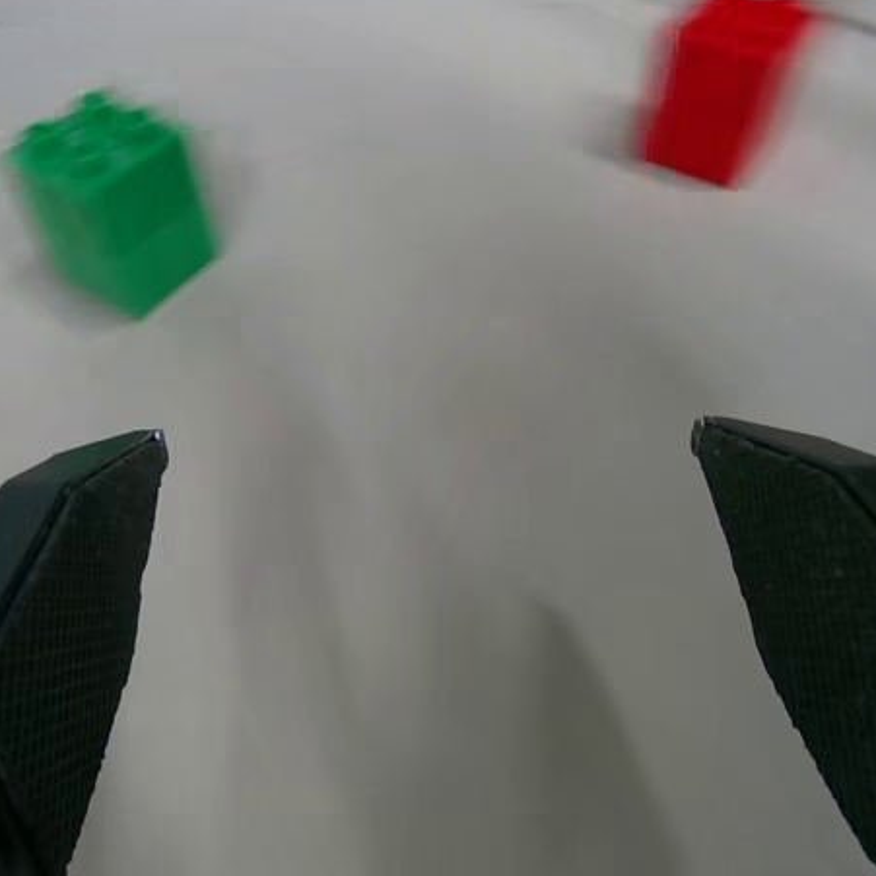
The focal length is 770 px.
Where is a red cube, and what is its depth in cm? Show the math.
Position in the image: (729, 55)
Opposite edges: (661, 53), (776, 101)
Size in the image = sqrt((776 - 661)^2 + (101 - 53)^2) = 125 px
Actual size ≈ 3.1 cm
Depth = focal length * actual size / size in the image = 770 * 3.1 / 125 = 19.1 cm
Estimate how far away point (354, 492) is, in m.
0.152
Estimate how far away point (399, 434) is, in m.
0.161
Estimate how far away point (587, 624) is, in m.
0.129
